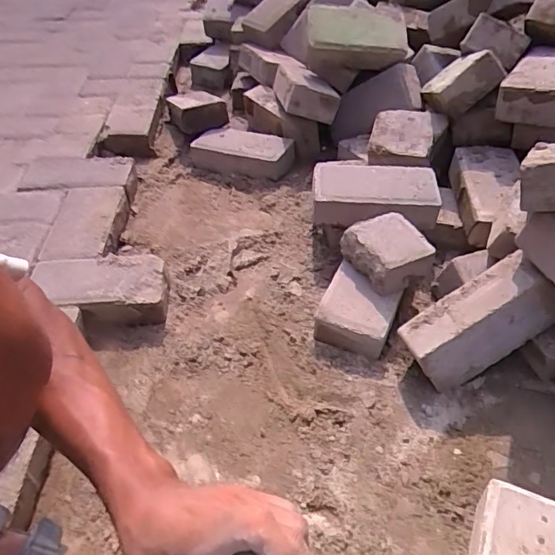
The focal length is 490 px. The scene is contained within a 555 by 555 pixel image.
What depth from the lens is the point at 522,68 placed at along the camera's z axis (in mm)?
840

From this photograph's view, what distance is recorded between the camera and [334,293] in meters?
0.746

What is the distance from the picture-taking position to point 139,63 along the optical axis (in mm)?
1351

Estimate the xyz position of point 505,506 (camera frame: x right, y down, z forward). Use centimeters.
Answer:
(23.9, 24.0, 51.2)

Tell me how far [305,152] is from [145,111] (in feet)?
1.265

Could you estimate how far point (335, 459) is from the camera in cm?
61.5

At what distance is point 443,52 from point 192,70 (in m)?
0.684

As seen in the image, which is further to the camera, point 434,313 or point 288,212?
point 288,212

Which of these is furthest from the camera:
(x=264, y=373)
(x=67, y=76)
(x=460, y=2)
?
(x=67, y=76)

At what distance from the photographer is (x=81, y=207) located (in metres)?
0.878

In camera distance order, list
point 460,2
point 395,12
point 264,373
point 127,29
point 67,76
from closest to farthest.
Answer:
1. point 264,373
2. point 460,2
3. point 395,12
4. point 67,76
5. point 127,29

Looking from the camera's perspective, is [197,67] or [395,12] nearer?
[395,12]

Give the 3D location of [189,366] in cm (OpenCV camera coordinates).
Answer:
(-13.0, 13.1, 71.9)

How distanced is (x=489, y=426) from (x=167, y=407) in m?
0.435

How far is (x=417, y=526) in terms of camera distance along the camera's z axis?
564mm

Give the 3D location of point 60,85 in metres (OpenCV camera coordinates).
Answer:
(-0.549, -0.486, 1.239)

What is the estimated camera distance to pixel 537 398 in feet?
2.198

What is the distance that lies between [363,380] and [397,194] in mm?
308

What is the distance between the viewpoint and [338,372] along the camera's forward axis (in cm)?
71.1

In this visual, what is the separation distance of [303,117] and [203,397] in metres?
0.607

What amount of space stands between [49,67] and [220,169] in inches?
26.23

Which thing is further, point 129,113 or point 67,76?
point 67,76

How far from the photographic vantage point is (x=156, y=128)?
3.898 feet
